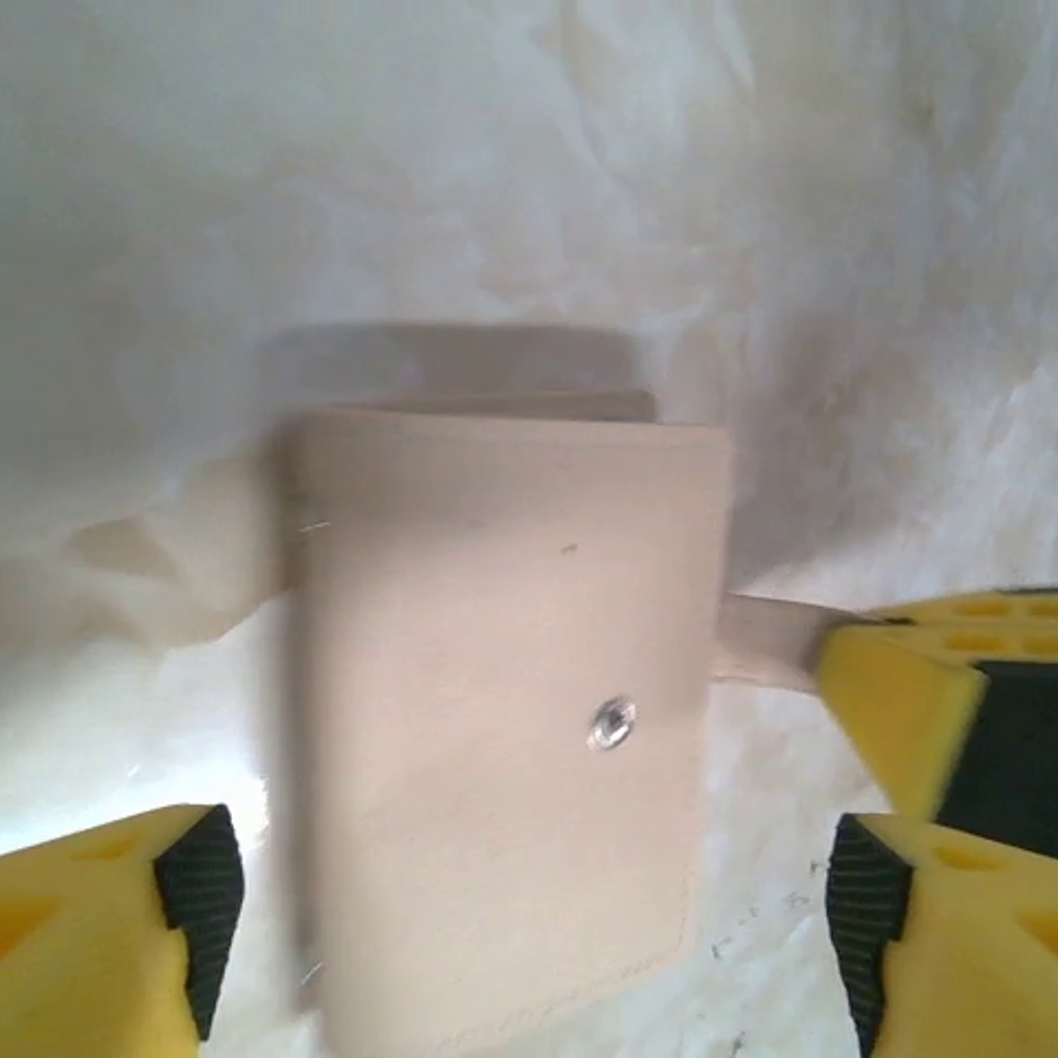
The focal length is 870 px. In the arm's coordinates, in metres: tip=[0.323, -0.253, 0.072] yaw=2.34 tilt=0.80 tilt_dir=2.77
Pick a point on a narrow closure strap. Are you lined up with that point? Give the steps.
Narrow closure strap: at (763, 635)
Spot straight below the gripper: (327, 738)
Gap right in the picture ~ 0.101 m
Gap up in the picture ~ 0.000 m
Picture right, in the arm's axes = (cos(yaw), sin(yaw)) = (cos(2.34), sin(2.34)) = (-0.696, 0.718)
Picture up, in the arm's axes = (-sin(yaw), cos(yaw)) = (-0.718, -0.696)
Move = gap right * picture right + gap up * picture up = 0.101 * (-0.696, 0.718) + 0.000 * (-0.718, -0.696) = (-0.070, 0.073) m
Goal = tip + move = (0.323, -0.253) + (-0.070, 0.073) = (0.253, -0.180) m
Length of the move = sqrt((-0.070)**2 + 0.073**2) = 0.101 m
Lined up (within 0.02 m)? 0.101 >= 0.02, so no
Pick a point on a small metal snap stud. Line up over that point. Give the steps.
Small metal snap stud: at (609, 719)
Spot straight below the gripper: (327, 738)
Gap right in the picture ~ 0.050 m
Gap up in the picture ~ -0.006 m (as if seen from straight overhead; perspective puts the point's pixel above the landing spot)
Picture right, in the arm's axes = (cos(yaw), sin(yaw)) = (cos(2.34), sin(2.34)) = (-0.696, 0.718)
Picture up, in the arm's axes = (-sin(yaw), cos(yaw)) = (-0.718, -0.696)
Move = gap right * picture right + gap up * picture up = 0.050 * (-0.696, 0.718) + (-0.006) * (-0.718, -0.696) = (-0.030, 0.040) m
Goal = tip + move = (0.323, -0.253) + (-0.030, 0.040) = (0.293, -0.213) m
Length of the move = sqrt((-0.030)**2 + 0.040**2) = 0.050 m
Lined up to begin with (within 0.02 m)? 0.050 >= 0.02, so no
